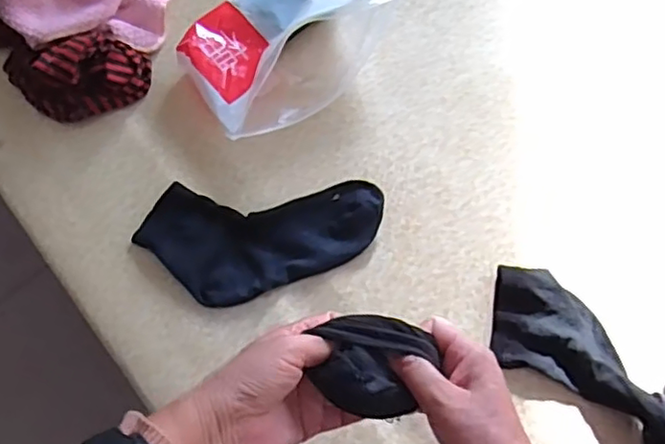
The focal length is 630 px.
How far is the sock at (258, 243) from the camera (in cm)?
61.6
